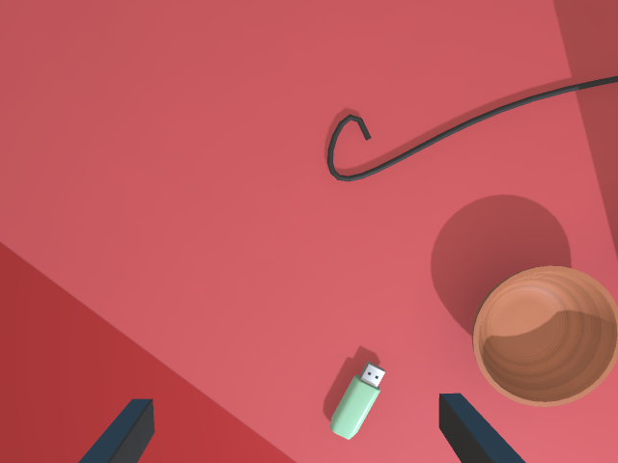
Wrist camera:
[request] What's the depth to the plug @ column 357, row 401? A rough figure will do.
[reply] approx. 249 mm
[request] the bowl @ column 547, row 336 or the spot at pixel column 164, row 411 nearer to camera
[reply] the bowl @ column 547, row 336
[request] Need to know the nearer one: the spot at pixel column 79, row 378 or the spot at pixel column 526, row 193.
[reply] the spot at pixel column 526, row 193
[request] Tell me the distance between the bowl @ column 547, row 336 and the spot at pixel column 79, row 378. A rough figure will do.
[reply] approx. 1144 mm
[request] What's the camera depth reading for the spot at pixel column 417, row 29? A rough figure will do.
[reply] approx. 236 mm
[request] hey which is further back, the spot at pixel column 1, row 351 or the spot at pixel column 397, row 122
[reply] the spot at pixel column 1, row 351
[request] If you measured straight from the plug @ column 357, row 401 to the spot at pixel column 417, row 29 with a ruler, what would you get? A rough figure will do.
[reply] approx. 232 mm
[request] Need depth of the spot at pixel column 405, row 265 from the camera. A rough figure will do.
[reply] approx. 251 mm
